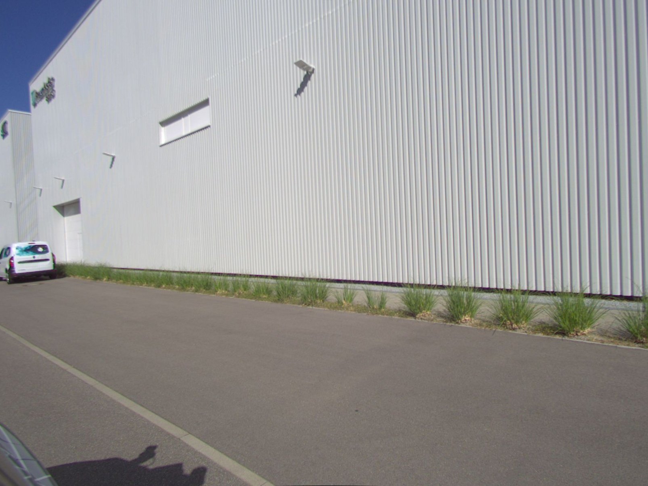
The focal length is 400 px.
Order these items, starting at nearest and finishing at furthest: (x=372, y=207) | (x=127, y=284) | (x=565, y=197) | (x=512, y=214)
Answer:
(x=565, y=197)
(x=512, y=214)
(x=372, y=207)
(x=127, y=284)

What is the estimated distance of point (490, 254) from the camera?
821cm

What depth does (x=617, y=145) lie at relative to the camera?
6649 mm

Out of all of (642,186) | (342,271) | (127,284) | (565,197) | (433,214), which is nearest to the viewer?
(642,186)

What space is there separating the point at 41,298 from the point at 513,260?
14.0m

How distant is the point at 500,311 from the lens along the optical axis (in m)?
6.17

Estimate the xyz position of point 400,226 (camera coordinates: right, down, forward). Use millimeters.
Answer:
(1829, -384, 9617)

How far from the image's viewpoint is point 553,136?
287 inches

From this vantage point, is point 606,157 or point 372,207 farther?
point 372,207

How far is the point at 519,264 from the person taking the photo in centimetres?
782

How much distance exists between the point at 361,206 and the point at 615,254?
216 inches

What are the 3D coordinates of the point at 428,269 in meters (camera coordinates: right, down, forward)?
(2.39, 0.59, 9.14)

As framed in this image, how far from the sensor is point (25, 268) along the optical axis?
1810 cm

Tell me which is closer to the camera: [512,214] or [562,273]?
[562,273]

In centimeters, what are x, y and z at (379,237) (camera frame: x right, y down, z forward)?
(139, -12, 1006)

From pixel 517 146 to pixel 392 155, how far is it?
286 centimetres

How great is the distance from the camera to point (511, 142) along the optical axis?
7.83 m

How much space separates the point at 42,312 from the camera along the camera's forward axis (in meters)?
10.3

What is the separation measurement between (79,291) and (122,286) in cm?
135

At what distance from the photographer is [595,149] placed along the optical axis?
270 inches

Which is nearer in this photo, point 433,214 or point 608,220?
point 608,220

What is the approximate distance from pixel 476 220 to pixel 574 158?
2045mm

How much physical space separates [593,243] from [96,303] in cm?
1164
